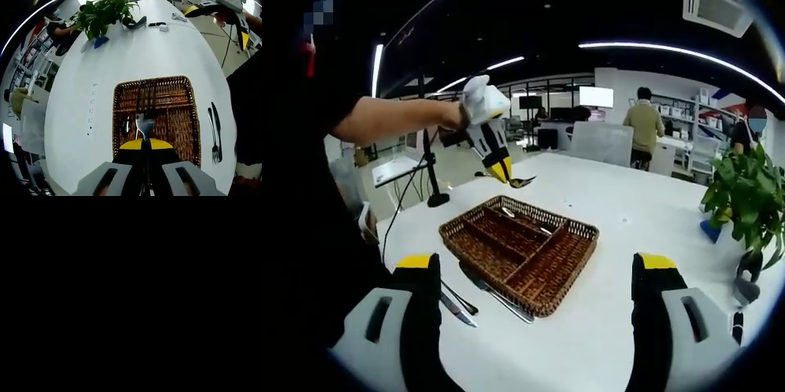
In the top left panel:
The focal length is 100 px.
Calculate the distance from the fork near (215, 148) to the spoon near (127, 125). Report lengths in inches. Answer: Roughly 12.8 in.
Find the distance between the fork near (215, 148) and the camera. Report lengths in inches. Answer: Roughly 7.6 in.
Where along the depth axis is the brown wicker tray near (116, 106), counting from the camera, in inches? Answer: Roughly 12.5 in.
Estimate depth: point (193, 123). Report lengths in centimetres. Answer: Roughly 24.3 cm.
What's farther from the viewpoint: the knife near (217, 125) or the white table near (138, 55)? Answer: The white table.
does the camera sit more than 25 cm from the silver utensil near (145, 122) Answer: Nope.
